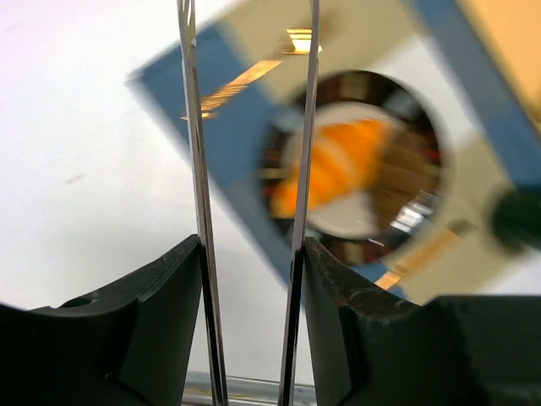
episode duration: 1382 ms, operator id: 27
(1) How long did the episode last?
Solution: 1382 ms
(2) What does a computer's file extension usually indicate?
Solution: The type of file
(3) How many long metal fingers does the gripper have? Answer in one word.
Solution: Two
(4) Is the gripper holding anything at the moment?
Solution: No, there is nothing held between its fingers.
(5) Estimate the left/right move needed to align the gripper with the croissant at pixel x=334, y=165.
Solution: Right: 3 inches
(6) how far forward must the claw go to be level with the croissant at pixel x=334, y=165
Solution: Approx. 7 inches
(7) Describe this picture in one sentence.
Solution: A gripper is above a white surface with a blue and tan mat, on which a dark-rimmed plate holds an orange striped item and a brown item, with gold-coloured utensils nearby.
